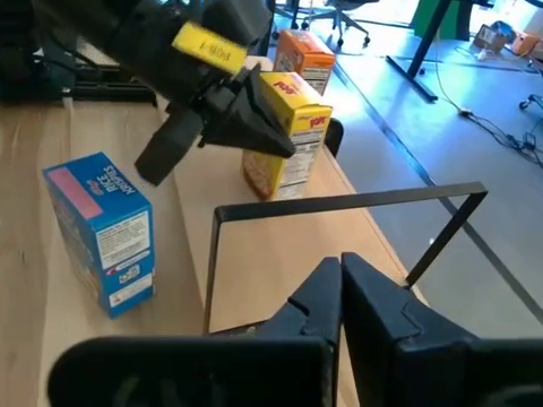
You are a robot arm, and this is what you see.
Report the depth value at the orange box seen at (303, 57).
40.7 cm.

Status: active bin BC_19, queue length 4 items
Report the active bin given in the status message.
BC_19

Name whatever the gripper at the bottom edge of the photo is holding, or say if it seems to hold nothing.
nothing, apparently

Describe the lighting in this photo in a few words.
bright, with glare on the floor

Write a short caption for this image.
Robot arms over a table with boxes

